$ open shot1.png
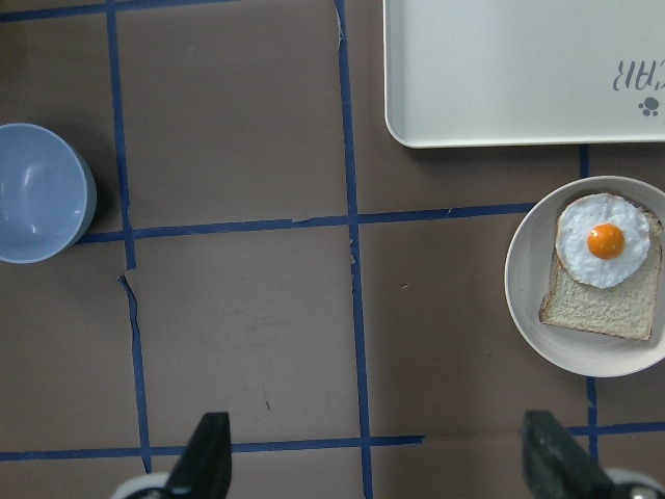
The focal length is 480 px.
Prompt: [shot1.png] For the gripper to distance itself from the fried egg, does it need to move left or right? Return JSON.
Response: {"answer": "left"}

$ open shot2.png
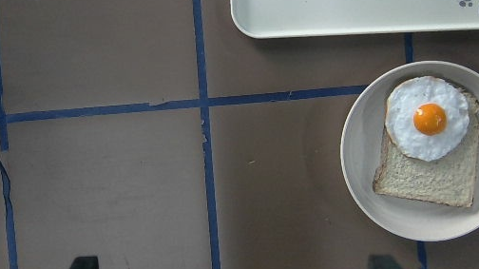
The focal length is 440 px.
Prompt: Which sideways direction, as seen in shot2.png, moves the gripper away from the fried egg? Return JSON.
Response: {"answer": "left"}

